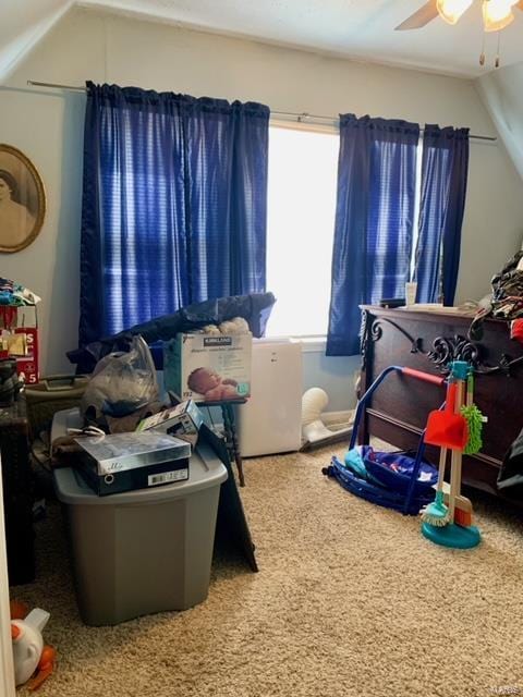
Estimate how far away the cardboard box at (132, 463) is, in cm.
153.3
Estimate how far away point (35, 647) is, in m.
1.348
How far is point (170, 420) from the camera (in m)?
1.803
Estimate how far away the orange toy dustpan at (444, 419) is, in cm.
198.8
